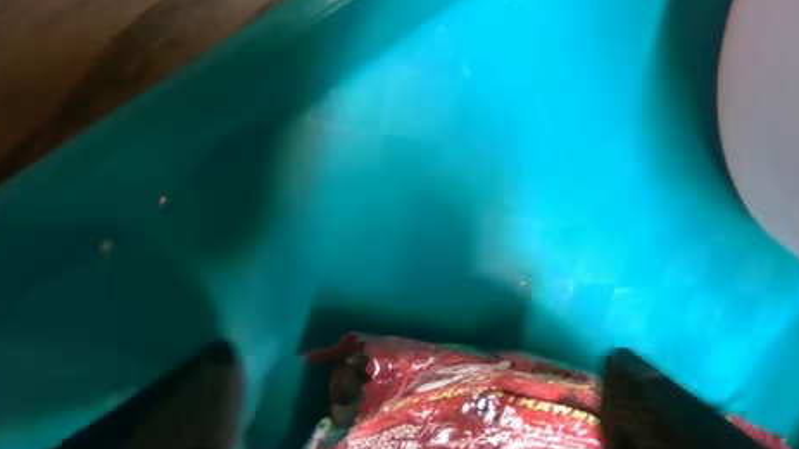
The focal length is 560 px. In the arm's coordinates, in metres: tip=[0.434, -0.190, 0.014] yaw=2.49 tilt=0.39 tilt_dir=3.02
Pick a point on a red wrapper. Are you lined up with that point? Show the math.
Red wrapper: pixel (471, 410)
Spot straight below the gripper: (414, 364)
Gap right in the picture: about 0.009 m
Gap up in the picture: about -0.007 m
Picture right, in the arm's axes = (cos(yaw), sin(yaw)) = (cos(2.49), sin(2.49)) = (-0.795, 0.606)
Picture up, in the arm's axes = (-sin(yaw), cos(yaw)) = (-0.606, -0.795)
Move = gap right * picture right + gap up * picture up = 0.009 * (-0.795, 0.606) + (-0.007) * (-0.606, -0.795) = (-0.003, 0.011) m
New position = tip + move = (0.434, -0.190) + (-0.003, 0.011) = (0.431, -0.179) m
Distance to move = sqrt((-0.003)^2 + 0.011^2) = 0.011 m
Lined up (within 0.02 m)? 0.011 < 0.02, so yes
